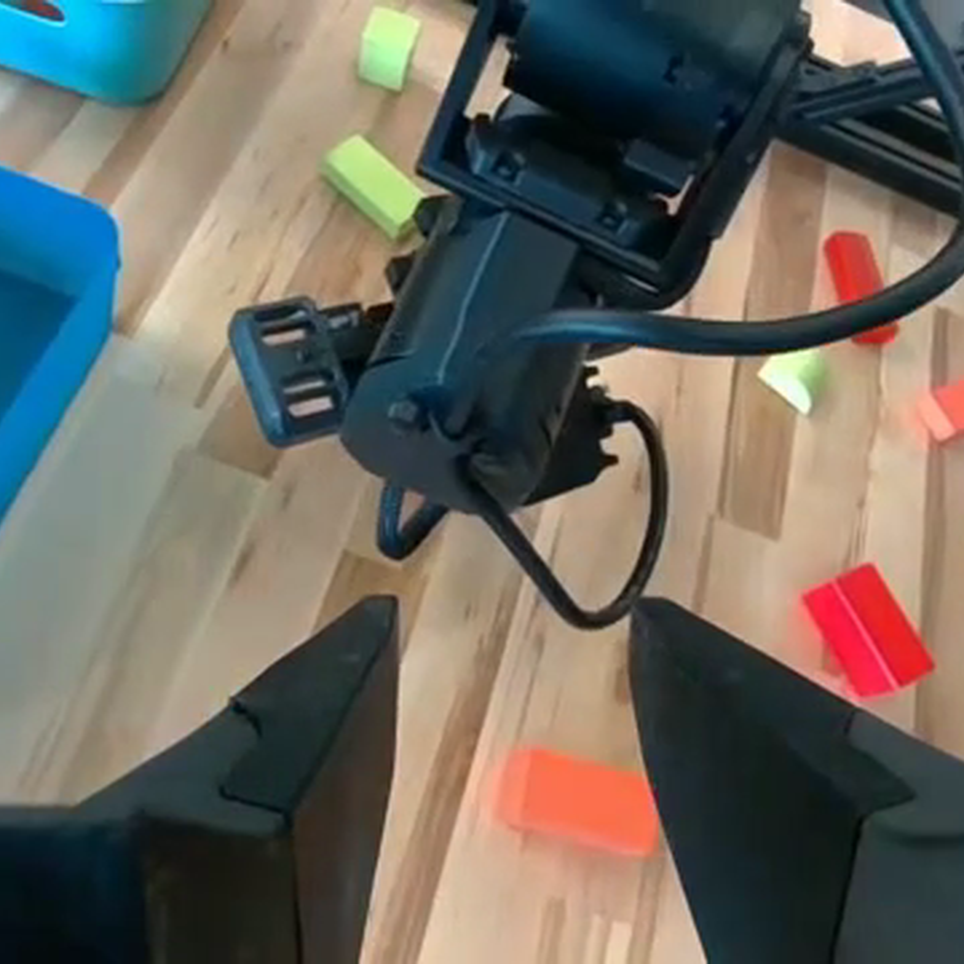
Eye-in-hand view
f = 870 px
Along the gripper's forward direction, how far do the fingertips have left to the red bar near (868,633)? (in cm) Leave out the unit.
28.4
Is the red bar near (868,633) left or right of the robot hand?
right
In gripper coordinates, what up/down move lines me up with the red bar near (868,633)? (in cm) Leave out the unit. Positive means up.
-15.8
